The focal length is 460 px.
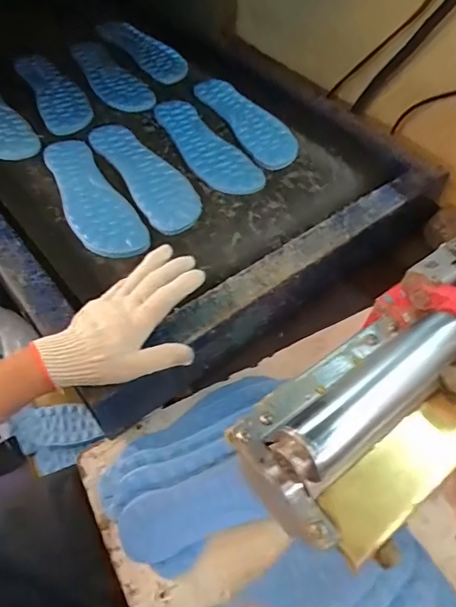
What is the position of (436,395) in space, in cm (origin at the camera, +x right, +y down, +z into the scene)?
(16.4, 7.3, 36.6)

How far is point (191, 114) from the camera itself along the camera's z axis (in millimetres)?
717

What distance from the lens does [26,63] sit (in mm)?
731

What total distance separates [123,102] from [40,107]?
12.8cm

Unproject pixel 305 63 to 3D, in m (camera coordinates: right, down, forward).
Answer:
(0.187, -0.585, 1.129)

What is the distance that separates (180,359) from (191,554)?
199 mm

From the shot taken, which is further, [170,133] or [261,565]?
[170,133]

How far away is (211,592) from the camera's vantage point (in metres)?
0.447

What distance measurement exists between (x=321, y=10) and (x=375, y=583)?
1028 millimetres

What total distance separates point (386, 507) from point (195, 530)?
22.8cm

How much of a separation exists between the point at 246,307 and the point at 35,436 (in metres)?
0.495

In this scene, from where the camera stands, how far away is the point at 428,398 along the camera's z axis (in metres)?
0.363

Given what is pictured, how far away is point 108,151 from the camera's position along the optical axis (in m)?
0.663

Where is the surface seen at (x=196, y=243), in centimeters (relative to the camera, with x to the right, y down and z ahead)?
(-4.0, -7.7, 58.3)

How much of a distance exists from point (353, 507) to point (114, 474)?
272mm

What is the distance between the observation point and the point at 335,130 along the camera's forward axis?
30.88 inches

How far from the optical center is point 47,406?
803 mm

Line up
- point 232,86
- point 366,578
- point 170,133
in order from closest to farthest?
point 366,578 → point 170,133 → point 232,86

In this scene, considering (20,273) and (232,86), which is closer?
(20,273)

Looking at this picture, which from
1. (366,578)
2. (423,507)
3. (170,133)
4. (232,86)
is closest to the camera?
(366,578)

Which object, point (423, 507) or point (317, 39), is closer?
point (423, 507)

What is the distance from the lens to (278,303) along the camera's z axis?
1.882 ft

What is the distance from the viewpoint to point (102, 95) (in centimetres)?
74.3
